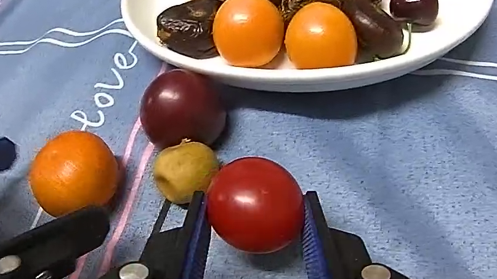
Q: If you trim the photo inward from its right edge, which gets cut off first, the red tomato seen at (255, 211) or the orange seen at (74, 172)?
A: The red tomato.
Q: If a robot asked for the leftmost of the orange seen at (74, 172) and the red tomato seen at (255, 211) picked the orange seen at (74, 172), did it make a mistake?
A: No.
